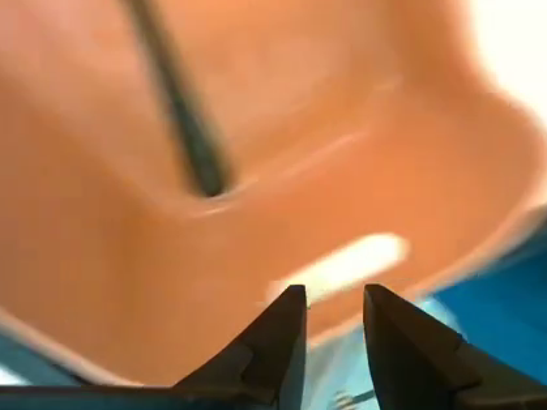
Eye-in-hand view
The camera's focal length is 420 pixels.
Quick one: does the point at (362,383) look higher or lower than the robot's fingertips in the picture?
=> lower
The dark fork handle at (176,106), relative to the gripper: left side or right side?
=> left
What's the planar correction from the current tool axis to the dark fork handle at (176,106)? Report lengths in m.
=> left by 0.055 and up by 0.044
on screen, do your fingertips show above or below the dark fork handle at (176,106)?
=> below
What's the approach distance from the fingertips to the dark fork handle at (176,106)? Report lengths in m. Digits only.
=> 0.070
